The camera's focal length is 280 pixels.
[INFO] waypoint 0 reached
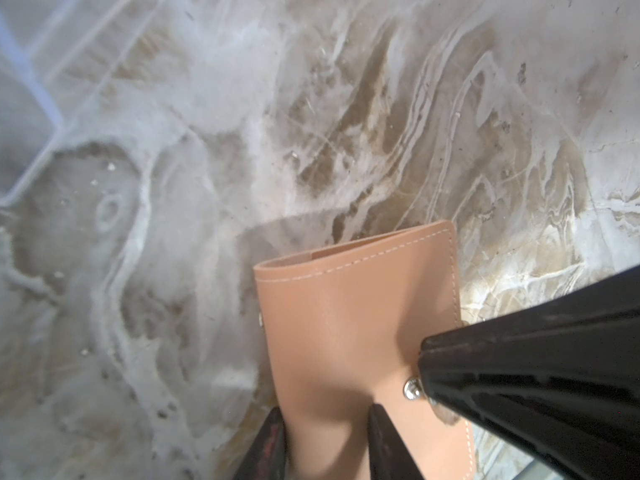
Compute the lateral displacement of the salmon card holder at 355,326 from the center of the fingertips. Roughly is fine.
10 mm right
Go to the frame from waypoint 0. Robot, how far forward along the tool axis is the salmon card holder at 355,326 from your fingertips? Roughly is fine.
6 mm
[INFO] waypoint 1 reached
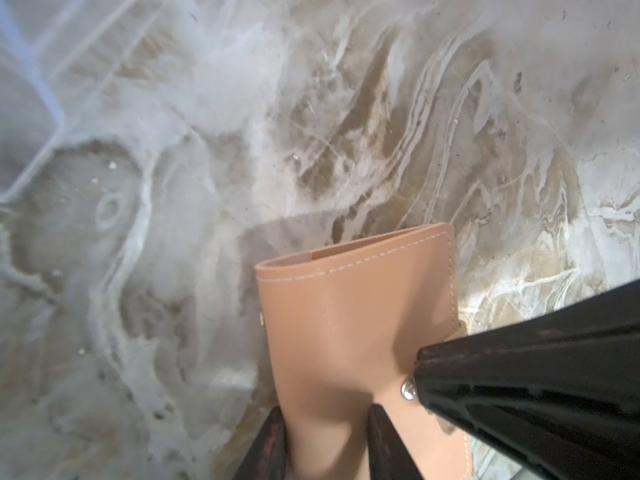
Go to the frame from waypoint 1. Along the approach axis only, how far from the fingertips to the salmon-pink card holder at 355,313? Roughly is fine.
7 mm
